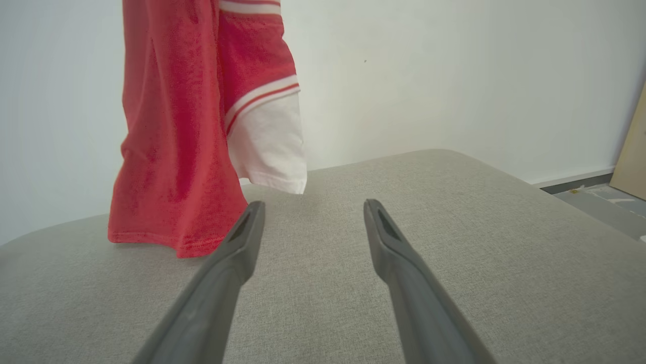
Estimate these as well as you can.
Between the cushion @ (454, 213) and the surface at (491, 301), the one closer to the camera is the surface at (491, 301).
Checking the surface at (366, 60) against the surface at (94, 274), the farther from the camera turns out to be the surface at (366, 60).
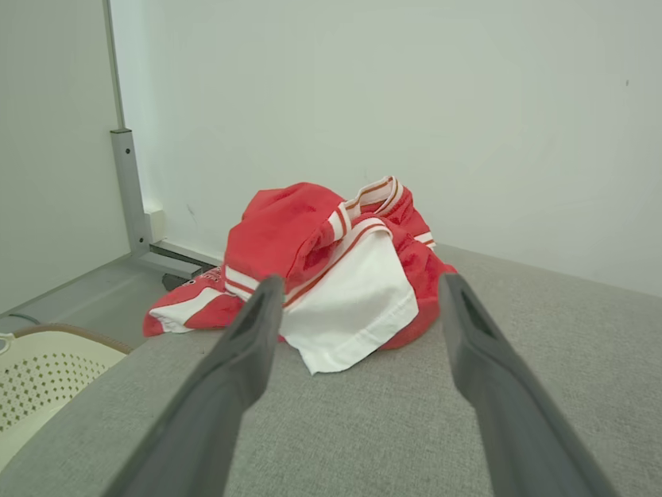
Between the garment @ (325, 274) and the surface at (528, 76), the one closer to the camera is the garment @ (325, 274).
Checking the surface at (320, 342) against the surface at (208, 18), the farther from the camera turns out to be the surface at (208, 18).
